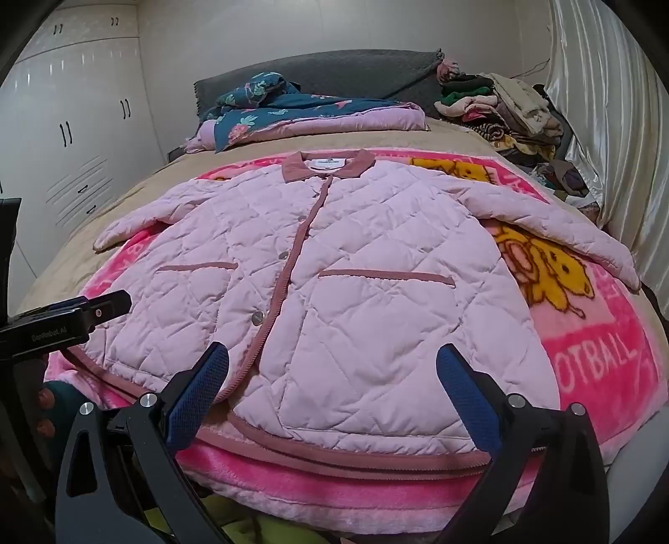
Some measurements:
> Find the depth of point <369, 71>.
157.2 cm
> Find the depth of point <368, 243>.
31.4 cm
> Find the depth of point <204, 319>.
24.0 cm
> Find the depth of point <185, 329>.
23.0 cm
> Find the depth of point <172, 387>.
7.0 cm
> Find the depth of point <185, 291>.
27.3 cm
